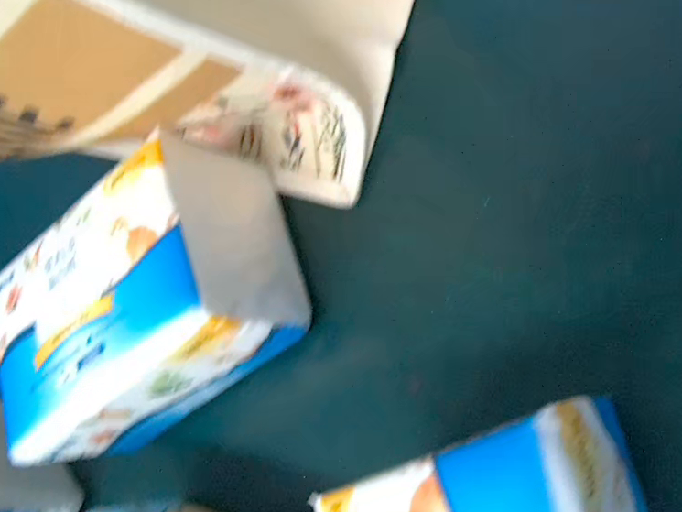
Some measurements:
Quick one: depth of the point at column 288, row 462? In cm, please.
31.0 cm
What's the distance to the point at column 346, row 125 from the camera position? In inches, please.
12.2 in
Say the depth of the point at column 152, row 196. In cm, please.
29.0 cm
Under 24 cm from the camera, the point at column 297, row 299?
No
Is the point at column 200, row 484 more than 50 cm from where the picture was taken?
No
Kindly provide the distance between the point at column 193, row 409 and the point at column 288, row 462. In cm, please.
6.3 cm
